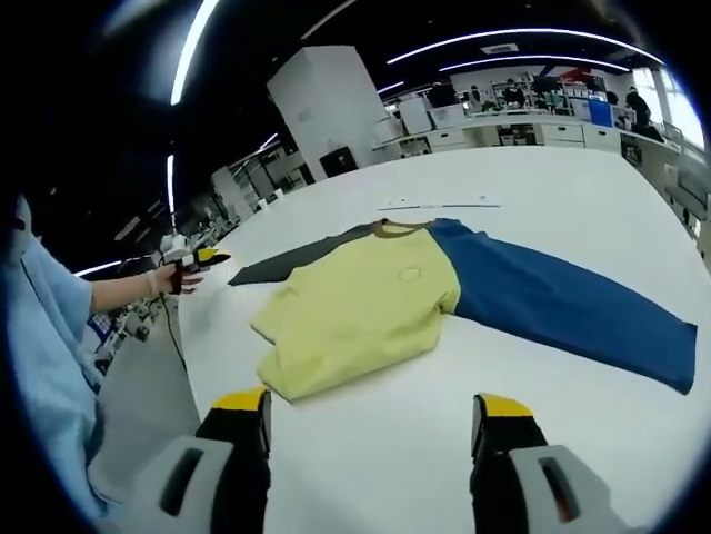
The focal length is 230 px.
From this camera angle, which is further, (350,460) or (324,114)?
(324,114)

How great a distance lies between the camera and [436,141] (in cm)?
192.5

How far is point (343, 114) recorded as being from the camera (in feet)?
7.794

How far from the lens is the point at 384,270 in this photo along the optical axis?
333 mm

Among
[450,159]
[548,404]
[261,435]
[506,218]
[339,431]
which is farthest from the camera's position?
[450,159]

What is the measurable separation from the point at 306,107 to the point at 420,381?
3.424 m

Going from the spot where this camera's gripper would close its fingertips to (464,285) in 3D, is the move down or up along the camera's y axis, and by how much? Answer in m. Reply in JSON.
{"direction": "up", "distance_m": 0.055}

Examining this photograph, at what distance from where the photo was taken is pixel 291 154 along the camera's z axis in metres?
3.079

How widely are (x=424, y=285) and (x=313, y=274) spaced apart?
0.206 meters

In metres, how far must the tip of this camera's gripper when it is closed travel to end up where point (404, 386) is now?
0.075

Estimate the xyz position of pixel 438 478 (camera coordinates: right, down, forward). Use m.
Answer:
(0.049, 0.136, 0.117)

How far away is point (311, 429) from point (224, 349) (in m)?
0.258

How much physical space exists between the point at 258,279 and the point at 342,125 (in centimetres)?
275.6

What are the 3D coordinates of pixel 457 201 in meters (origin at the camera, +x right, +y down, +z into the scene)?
(0.181, -0.168, 0.430)

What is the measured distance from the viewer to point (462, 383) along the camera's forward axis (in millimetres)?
171

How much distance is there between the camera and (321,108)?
235.4 cm

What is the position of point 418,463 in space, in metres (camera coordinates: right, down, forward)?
(0.037, 0.130, 0.132)

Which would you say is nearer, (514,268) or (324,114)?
(514,268)

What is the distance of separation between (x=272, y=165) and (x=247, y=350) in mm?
5861

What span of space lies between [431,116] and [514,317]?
2.419 m

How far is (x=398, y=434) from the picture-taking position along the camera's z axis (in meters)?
0.157

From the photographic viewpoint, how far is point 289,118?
102.57 inches

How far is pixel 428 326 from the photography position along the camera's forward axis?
0.732 feet

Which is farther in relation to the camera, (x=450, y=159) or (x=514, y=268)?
(x=450, y=159)

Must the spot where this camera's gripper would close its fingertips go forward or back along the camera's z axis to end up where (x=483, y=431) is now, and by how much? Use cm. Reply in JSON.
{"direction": "back", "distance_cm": 5.7}

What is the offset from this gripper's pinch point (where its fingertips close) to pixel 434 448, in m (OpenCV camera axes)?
(0.038, 0.065, 0.009)

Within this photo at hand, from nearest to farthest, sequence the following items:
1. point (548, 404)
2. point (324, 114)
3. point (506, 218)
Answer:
point (548, 404)
point (506, 218)
point (324, 114)
